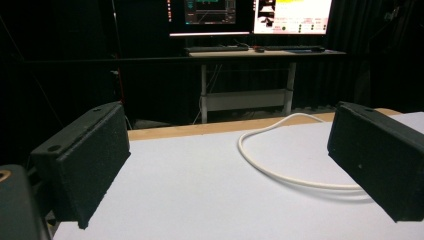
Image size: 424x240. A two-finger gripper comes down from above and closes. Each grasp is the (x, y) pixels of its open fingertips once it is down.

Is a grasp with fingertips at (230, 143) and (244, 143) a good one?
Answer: No

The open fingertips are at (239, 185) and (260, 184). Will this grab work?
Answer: No

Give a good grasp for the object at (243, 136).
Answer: [[232, 146], [247, 146]]

